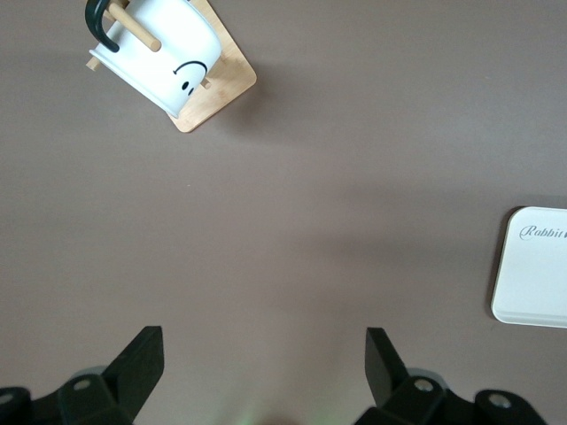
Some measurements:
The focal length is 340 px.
Looking at this photo, what's the depth of the spot at (202, 266)?
A. 22.1 centimeters
B. 37.7 centimeters
C. 64.1 centimeters
D. 109.2 centimeters
C
Please report the distance between the lens and the spot at (506, 92).
A. 56.7 centimeters
B. 545.4 centimeters
C. 120.6 centimeters
D. 256.5 centimeters
A
I want to know how far the spot at (182, 383) is from the camera.
A. 131.3 centimeters
B. 69.0 centimeters
C. 19.0 centimeters
D. 36.2 centimeters
B
Quick sanity check: the spot at (175, 212) more than 86 centimeters out from the camera?
A. Yes
B. No
B
I want to know how far the spot at (71, 32) is from the camera.
A. 57.1 centimeters
B. 123.1 centimeters
A
How far is the spot at (3, 126) from me, looking through this camera?
A. 31.2 centimeters
B. 60.3 centimeters
C. 8.4 centimeters
D. 16.1 centimeters
B
From where this photo was taken, how far away is the spot at (412, 220)?
A. 61.3 centimeters
B. 30.4 centimeters
A
Between the spot at (175, 212) and the spot at (3, 126), what's the distance?
A. 20.7 centimeters
B. 54.8 centimeters
C. 89.1 centimeters
D. 33.7 centimeters
D
